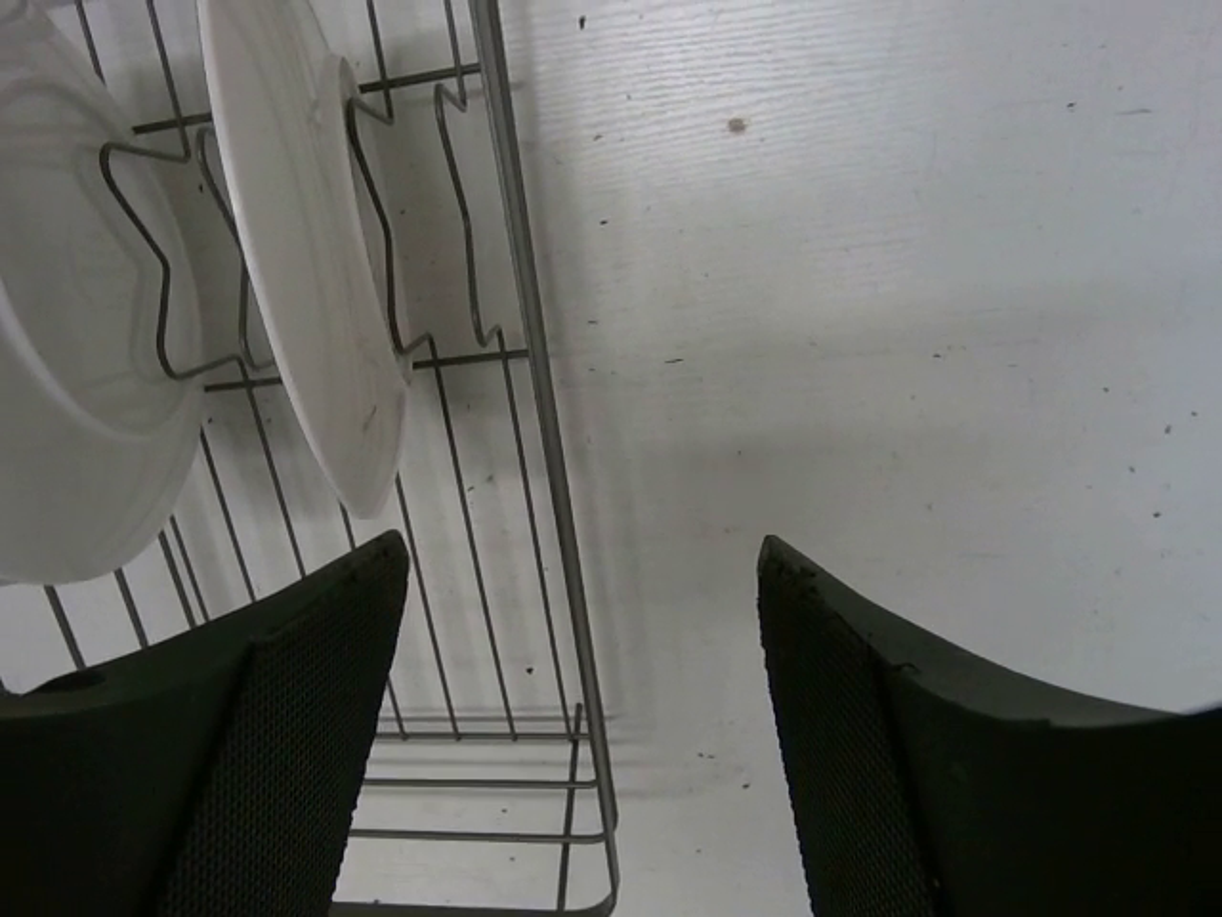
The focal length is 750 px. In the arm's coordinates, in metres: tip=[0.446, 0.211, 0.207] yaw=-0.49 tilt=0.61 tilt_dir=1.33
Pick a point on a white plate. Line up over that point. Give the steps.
White plate: at (100, 440)
Going straight down, the gripper lands at: (673, 382)
Gap right in the picture ~ -0.170 m
Gap up in the picture ~ -0.001 m
Picture right, in the arm's axes = (cos(yaw), sin(yaw)) = (cos(-0.49), sin(-0.49)) = (0.882, -0.471)
Picture up, in the arm's axes = (-sin(yaw), cos(yaw)) = (0.471, 0.882)
Move = gap right * picture right + gap up * picture up = -0.170 * (0.882, -0.471) + (-0.001) * (0.471, 0.882) = (-0.150, 0.079) m
Target = tip + move = (0.446, 0.211) + (-0.150, 0.079) = (0.296, 0.290) m
Length of the move = sqrt((-0.150)**2 + 0.079**2) = 0.170 m
Lined up before the move (within 0.02 m)? 0.170 >= 0.02, so no
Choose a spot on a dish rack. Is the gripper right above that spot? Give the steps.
Dish rack: at (503, 740)
Going straight down, the gripper lands at: (673, 382)
Gap right in the picture ~ -0.087 m
Gap up in the picture ~ -0.200 m
Picture right, in the arm's axes = (cos(yaw), sin(yaw)) = (cos(-0.49), sin(-0.49)) = (0.882, -0.471)
Picture up, in the arm's axes = (-sin(yaw), cos(yaw)) = (0.471, 0.882)
Move = gap right * picture right + gap up * picture up = -0.087 * (0.882, -0.471) + (-0.200) * (0.471, 0.882) = (-0.171, -0.135) m
Target = tip + move = (0.446, 0.211) + (-0.171, -0.135) = (0.275, 0.076) m
Length of the move = sqrt((-0.171)**2 + (-0.135)**2) = 0.218 m
Lined up (within 0.02 m)? 0.218 >= 0.02, so no
